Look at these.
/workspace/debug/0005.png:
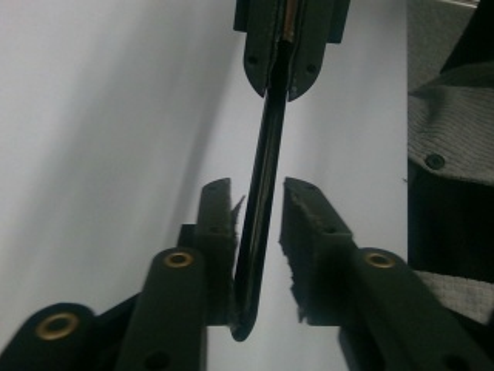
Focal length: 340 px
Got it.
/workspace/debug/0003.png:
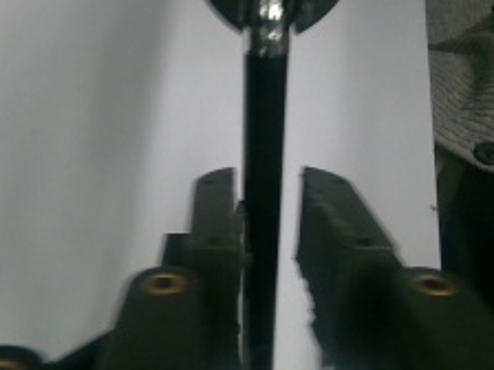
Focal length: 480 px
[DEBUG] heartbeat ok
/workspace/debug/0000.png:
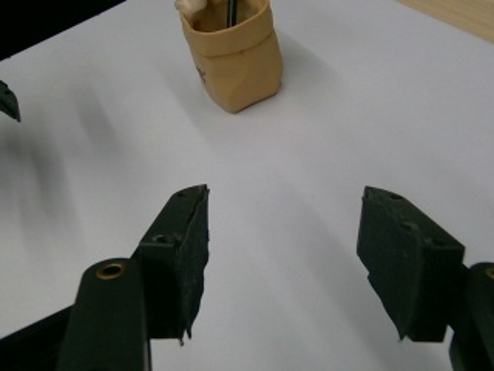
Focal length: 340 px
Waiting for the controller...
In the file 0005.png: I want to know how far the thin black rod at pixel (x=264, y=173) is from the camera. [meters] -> 0.09 metres.
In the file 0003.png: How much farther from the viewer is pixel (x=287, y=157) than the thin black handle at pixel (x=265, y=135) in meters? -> 0.12 metres.
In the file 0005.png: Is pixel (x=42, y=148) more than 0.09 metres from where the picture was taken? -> Yes.
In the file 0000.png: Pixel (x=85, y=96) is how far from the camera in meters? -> 0.36 metres.
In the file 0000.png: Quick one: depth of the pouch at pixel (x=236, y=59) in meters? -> 0.24 metres.
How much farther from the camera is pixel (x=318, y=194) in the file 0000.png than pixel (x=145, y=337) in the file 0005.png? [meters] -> 0.17 metres.
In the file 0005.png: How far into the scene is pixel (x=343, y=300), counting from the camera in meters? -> 0.08 metres.
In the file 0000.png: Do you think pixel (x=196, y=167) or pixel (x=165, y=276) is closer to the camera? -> Pixel (x=165, y=276).
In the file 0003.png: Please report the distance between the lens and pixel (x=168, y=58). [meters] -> 0.21 metres.
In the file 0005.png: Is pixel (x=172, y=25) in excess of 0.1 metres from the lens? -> Yes.
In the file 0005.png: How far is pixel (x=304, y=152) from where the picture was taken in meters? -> 0.21 metres.
